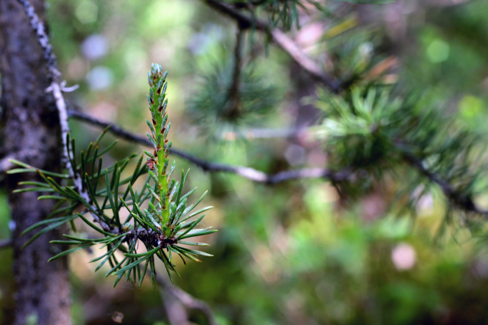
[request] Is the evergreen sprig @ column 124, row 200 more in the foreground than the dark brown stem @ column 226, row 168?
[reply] Yes.
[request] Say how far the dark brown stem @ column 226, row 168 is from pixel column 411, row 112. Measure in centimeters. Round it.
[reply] Around 18 centimeters.
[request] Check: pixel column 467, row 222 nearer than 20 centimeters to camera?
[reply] No.
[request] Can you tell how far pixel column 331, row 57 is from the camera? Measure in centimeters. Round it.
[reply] Around 40 centimeters.
